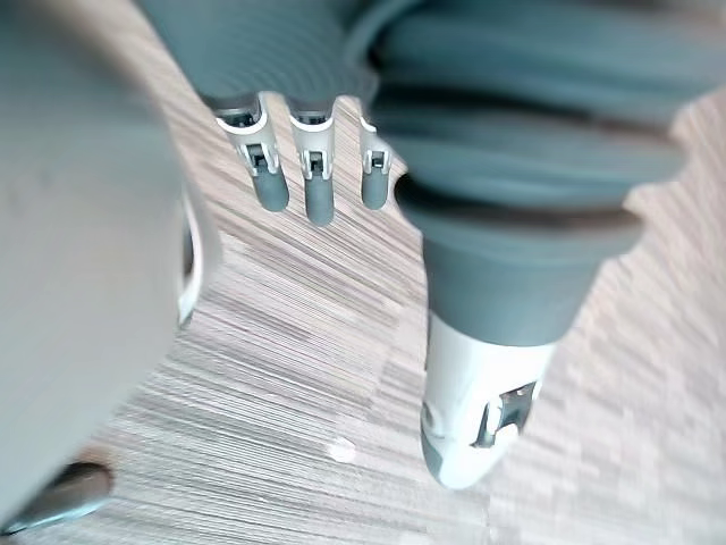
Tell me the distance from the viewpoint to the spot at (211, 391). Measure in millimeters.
Somewhere near 522 mm.
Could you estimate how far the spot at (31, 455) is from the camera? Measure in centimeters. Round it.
The camera is 12 cm from the spot at (31, 455).
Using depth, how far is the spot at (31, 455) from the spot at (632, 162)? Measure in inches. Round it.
8 in
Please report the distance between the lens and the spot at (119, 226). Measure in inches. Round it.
Somewhere near 5 in.
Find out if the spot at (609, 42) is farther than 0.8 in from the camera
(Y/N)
Y.
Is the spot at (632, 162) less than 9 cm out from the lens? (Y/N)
Y.
